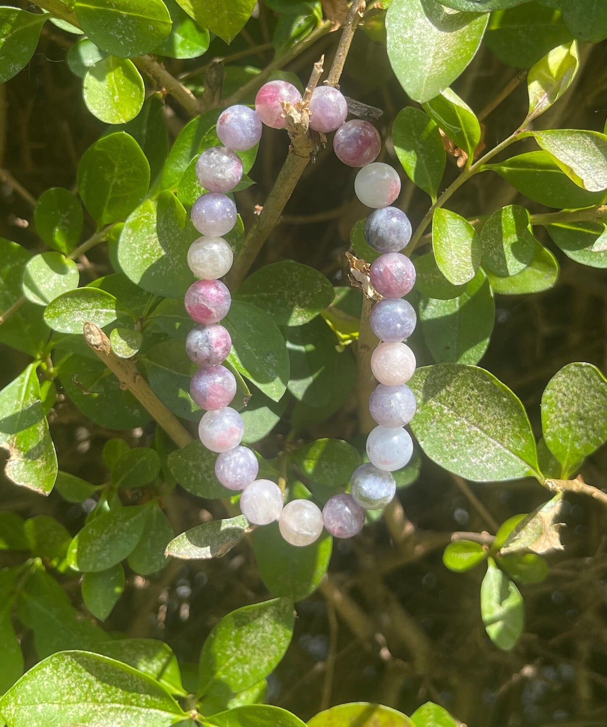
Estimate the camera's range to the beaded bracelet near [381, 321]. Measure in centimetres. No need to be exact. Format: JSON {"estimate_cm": 18}
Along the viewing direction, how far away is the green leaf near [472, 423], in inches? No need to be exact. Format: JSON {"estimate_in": 7}
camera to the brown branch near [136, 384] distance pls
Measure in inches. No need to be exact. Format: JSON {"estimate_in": 7}
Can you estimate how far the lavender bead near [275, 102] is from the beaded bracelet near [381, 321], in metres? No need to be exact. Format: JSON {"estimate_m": 0.04}
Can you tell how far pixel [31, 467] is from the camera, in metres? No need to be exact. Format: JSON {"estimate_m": 0.18}
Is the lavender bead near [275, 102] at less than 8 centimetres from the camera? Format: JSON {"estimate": false}
